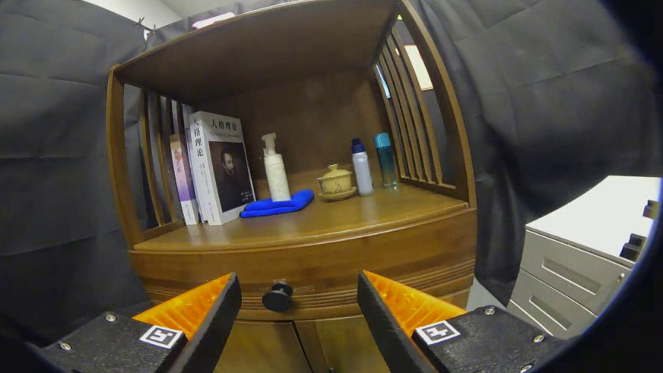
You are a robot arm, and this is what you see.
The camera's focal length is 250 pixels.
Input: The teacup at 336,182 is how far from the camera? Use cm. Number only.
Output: 52.7
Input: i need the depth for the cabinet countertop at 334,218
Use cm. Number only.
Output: 39.0
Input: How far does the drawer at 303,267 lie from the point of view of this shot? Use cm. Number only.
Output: 30.2
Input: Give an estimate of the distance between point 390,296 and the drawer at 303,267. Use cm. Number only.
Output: 20.3
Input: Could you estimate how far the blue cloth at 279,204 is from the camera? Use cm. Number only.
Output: 50.2
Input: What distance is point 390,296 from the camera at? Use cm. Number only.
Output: 11.7
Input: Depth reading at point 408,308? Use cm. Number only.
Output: 10.2
